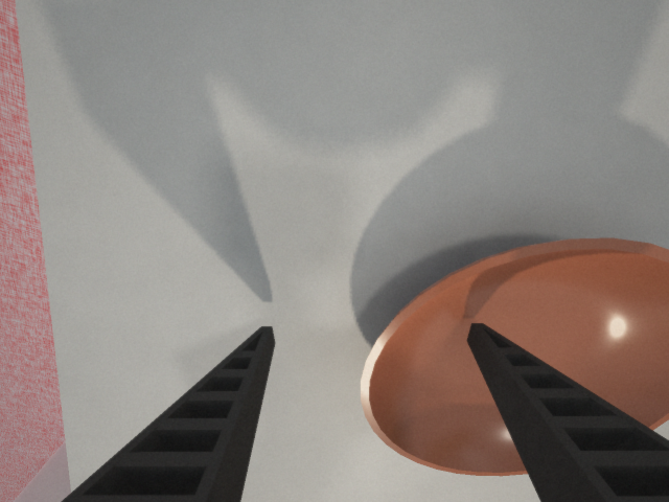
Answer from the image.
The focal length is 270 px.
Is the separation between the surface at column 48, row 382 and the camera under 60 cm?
No
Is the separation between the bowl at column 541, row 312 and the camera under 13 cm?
Yes
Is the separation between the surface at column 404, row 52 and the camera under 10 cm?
Yes
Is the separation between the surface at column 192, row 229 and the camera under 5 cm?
No
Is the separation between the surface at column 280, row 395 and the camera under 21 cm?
Yes
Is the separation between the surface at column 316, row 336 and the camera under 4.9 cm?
No
